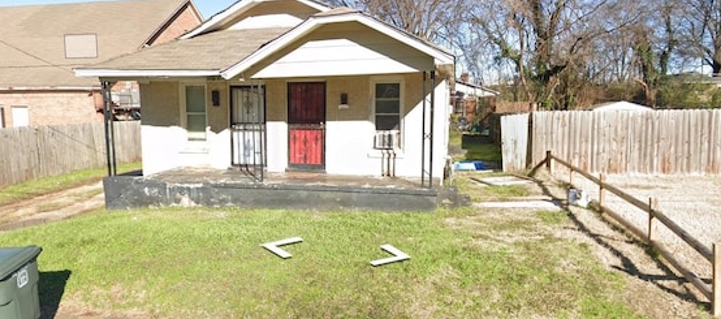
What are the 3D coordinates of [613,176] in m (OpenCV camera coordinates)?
(7.31, 0.49, 12.52)

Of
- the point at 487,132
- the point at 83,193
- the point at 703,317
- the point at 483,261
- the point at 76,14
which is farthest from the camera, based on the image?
the point at 487,132

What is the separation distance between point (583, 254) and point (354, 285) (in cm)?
333

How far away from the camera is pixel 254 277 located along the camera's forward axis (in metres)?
5.52

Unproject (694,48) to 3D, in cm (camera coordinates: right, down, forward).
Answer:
(3384, -1120, 4382)

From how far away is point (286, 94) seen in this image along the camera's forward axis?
10349 millimetres

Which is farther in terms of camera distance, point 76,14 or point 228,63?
point 76,14

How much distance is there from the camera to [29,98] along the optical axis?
21.1 metres

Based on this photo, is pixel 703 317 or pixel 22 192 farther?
pixel 22 192

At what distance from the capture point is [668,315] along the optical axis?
4394 millimetres

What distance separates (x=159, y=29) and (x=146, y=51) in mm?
14493

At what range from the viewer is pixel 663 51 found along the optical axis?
35165 millimetres

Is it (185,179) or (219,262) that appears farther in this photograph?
(185,179)

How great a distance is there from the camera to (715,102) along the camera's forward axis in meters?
30.9

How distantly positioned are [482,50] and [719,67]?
110 feet

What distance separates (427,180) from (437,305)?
4.97 meters

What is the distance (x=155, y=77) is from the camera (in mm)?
9539

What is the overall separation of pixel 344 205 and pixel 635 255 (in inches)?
193

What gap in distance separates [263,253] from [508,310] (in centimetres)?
347

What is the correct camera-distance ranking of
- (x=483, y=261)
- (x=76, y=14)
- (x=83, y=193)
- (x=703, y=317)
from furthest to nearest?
1. (x=76, y=14)
2. (x=83, y=193)
3. (x=483, y=261)
4. (x=703, y=317)

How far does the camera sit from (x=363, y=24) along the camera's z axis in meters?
8.21

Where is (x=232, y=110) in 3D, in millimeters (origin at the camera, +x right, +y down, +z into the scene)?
(-3086, -1192, 10674)

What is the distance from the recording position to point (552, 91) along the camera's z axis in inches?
964
